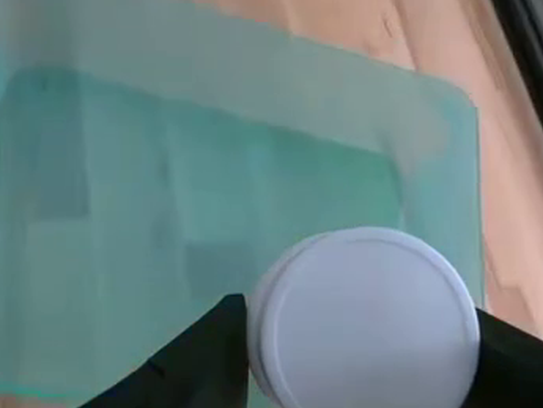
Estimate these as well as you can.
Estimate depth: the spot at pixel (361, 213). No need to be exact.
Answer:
300 mm
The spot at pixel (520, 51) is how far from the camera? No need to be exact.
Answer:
388 mm
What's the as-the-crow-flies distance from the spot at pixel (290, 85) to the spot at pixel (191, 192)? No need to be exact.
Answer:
78 mm
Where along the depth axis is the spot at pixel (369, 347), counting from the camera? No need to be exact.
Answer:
86 mm
